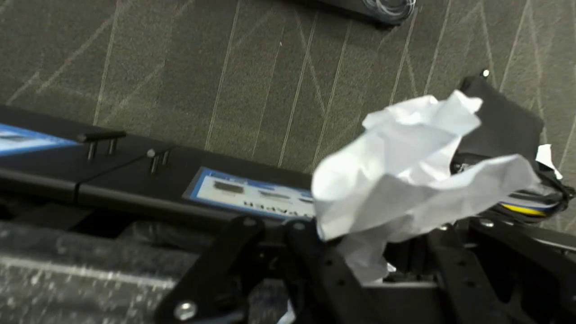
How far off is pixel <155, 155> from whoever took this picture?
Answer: Approx. 0.418 m.
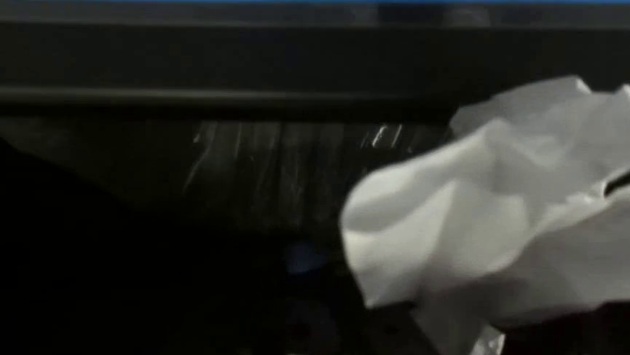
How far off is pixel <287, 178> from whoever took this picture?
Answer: Approx. 0.504 m.
